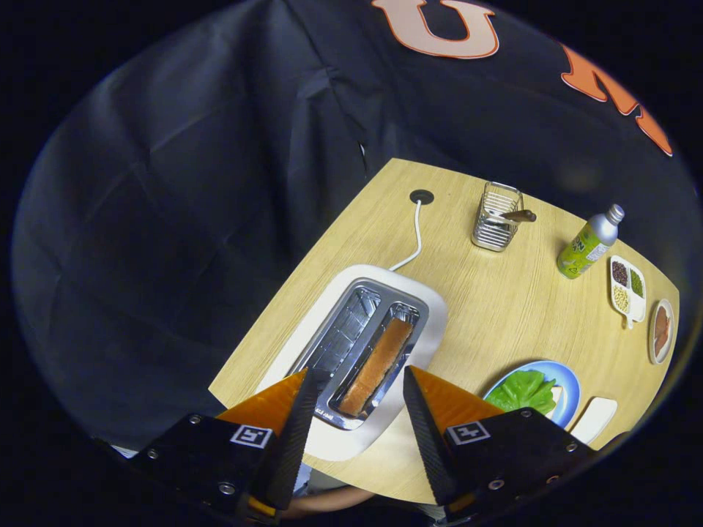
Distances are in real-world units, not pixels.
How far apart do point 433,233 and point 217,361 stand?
30.69 inches

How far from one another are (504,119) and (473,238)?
407 mm

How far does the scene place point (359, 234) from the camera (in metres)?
0.505

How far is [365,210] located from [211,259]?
0.460 meters

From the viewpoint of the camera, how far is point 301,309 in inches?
17.44

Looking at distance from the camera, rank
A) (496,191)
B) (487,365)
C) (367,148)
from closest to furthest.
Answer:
(487,365) < (496,191) < (367,148)

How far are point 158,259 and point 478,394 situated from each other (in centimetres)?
75.8

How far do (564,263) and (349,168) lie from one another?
81.6cm

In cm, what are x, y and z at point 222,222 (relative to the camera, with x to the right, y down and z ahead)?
(-37.3, -14.1, 61.9)

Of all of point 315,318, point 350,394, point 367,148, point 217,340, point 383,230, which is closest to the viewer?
point 350,394

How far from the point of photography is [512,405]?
221 mm

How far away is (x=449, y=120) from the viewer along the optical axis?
1.817 ft

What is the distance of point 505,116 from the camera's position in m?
0.400

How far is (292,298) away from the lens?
1.512ft

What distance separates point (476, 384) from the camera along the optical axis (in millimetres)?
284

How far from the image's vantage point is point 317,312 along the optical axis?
9.38 inches

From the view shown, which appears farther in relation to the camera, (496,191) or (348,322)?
(496,191)

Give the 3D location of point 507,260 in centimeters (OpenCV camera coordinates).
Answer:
(29.5, -0.9, 38.8)

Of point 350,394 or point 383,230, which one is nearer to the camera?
point 350,394

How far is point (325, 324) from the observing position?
0.227 m

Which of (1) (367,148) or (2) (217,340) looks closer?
(2) (217,340)

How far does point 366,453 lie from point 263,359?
0.889 ft

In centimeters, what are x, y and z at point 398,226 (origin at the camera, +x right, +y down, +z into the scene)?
(9.7, -9.0, 49.4)
